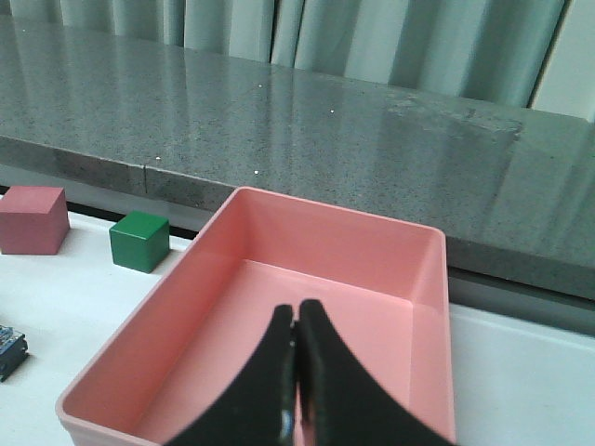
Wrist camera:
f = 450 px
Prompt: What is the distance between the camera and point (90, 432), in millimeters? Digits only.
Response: 270

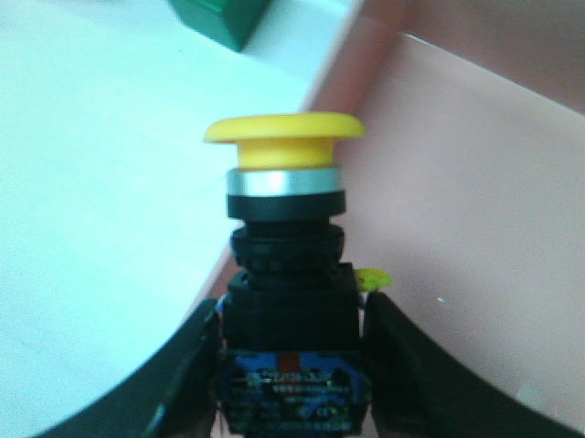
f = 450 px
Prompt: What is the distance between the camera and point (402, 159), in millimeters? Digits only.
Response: 282

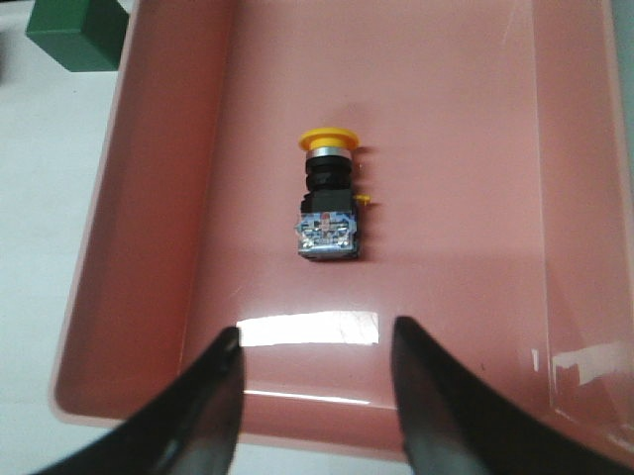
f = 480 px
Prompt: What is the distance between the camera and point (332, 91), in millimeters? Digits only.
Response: 329

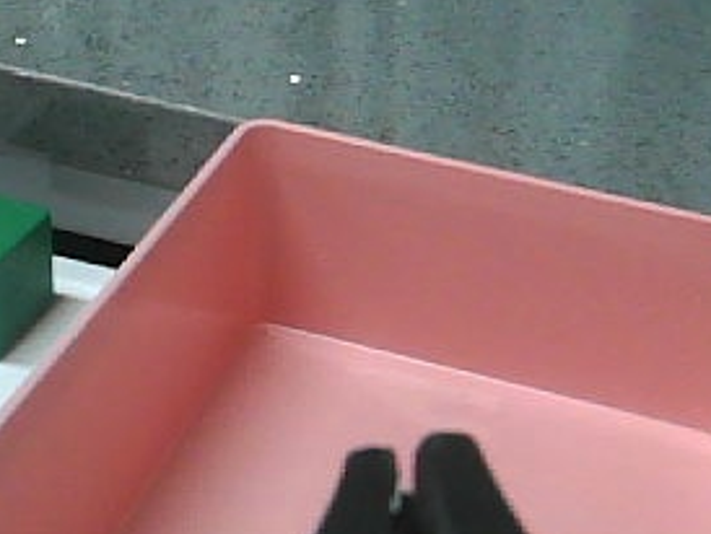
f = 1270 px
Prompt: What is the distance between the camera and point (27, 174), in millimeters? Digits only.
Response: 589

